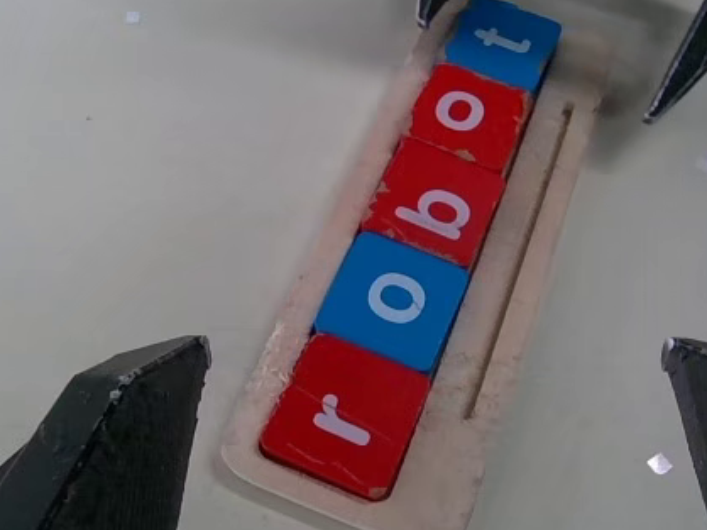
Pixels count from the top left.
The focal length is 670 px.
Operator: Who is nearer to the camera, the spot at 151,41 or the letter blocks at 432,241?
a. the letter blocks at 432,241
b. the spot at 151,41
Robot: a
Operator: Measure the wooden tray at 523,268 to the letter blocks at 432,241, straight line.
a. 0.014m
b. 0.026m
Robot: b
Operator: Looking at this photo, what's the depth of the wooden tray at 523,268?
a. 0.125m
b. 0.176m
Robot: b
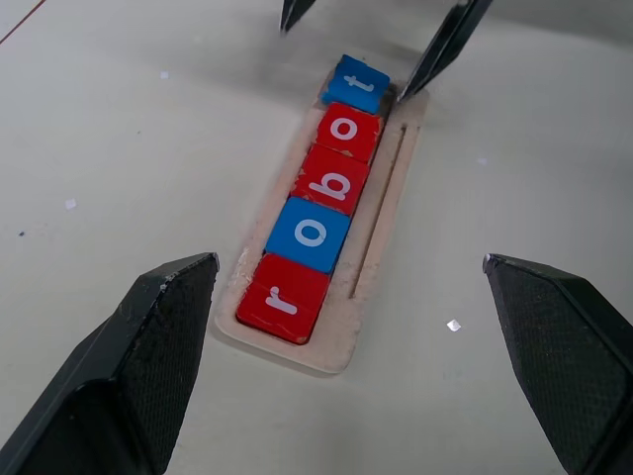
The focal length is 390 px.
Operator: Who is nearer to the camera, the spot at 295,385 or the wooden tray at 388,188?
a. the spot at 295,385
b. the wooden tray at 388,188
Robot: a
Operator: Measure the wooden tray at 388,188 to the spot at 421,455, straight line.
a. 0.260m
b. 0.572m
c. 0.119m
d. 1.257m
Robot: c
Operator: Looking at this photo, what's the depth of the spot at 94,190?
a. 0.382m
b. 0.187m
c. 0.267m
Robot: b
